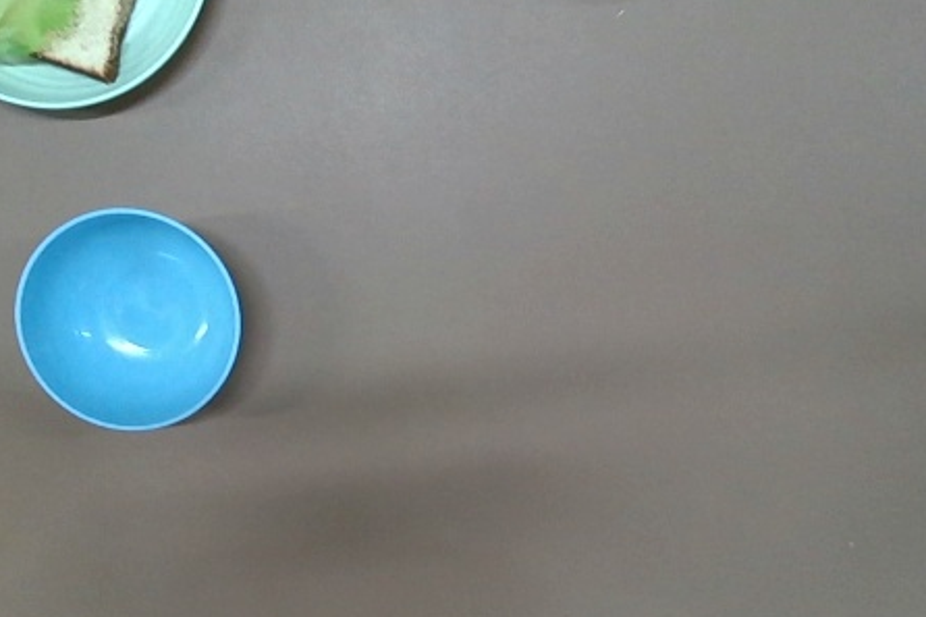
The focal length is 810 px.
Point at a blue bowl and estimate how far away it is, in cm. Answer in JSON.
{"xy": [125, 312], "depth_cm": 51.7}
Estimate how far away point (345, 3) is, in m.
0.499
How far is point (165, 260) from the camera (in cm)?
50.9
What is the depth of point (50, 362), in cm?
49.3
